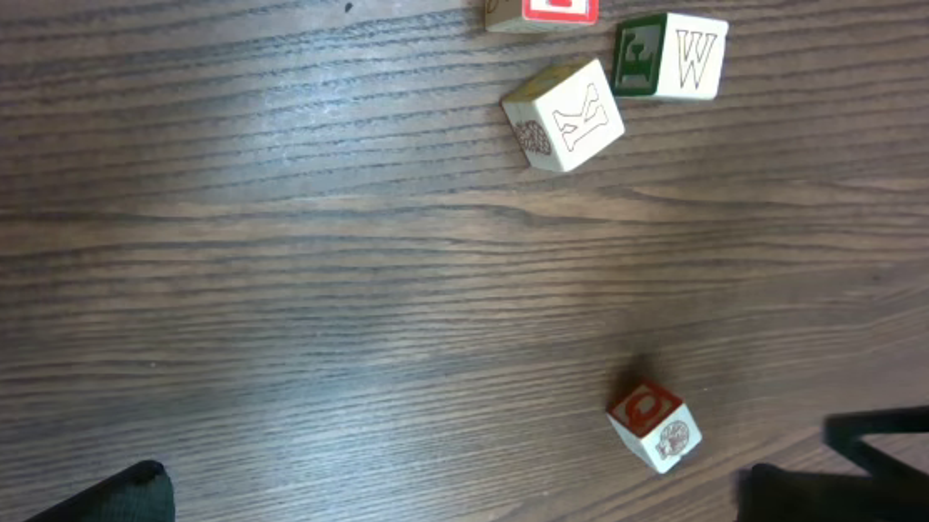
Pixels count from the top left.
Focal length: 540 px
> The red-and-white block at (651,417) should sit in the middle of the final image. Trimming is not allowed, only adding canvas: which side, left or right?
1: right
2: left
1
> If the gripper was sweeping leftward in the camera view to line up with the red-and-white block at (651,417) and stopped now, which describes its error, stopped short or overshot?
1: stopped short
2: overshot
2
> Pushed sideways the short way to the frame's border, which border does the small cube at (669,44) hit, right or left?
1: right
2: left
1
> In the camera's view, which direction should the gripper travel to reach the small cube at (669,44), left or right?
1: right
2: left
1
